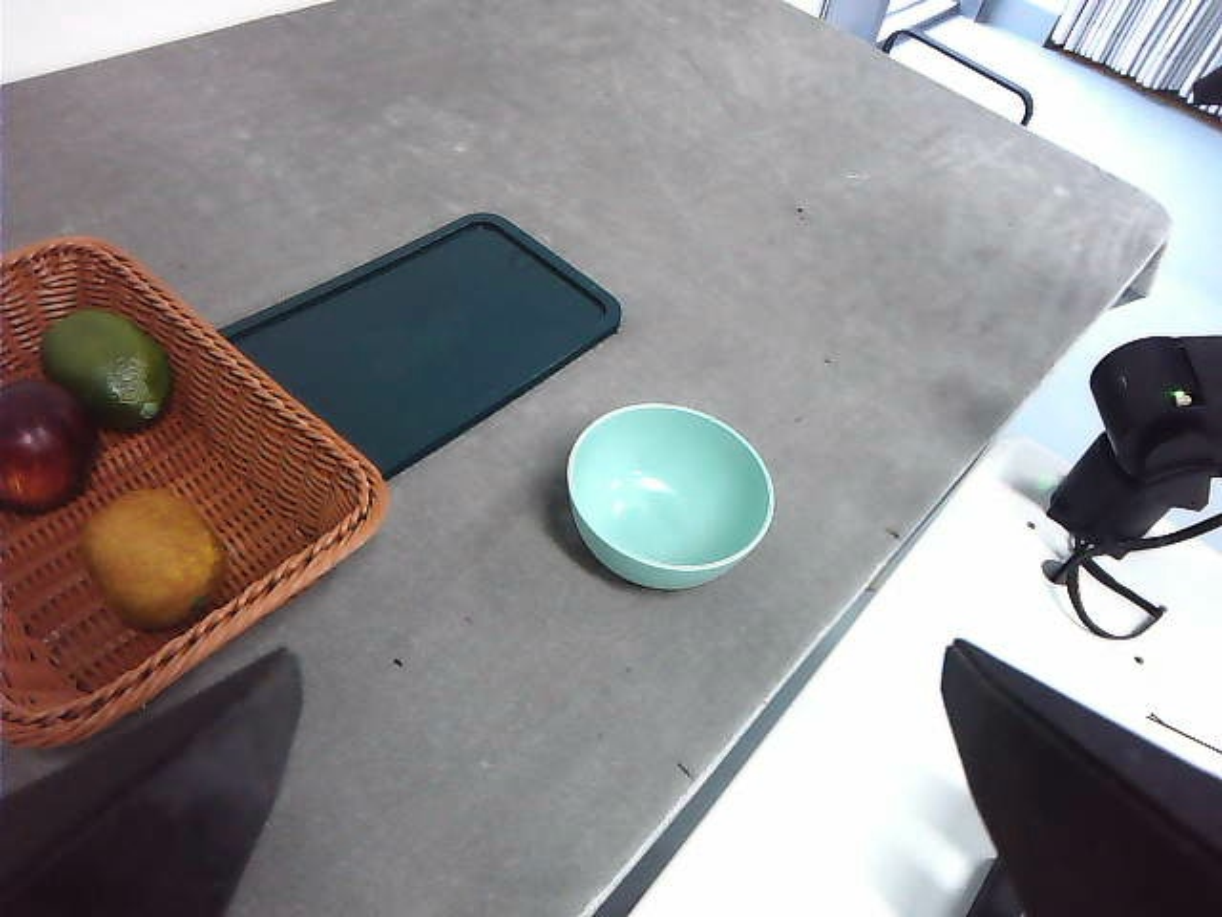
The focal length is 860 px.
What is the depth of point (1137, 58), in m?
3.00
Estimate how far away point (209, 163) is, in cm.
69.5
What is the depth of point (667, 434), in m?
0.53
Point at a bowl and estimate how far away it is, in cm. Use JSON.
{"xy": [669, 493], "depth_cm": 54.3}
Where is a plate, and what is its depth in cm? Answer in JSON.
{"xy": [430, 335], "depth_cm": 60.7}
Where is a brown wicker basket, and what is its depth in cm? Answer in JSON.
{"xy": [289, 480], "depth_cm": 47.8}
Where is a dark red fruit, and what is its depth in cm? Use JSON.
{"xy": [39, 446], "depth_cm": 43.3}
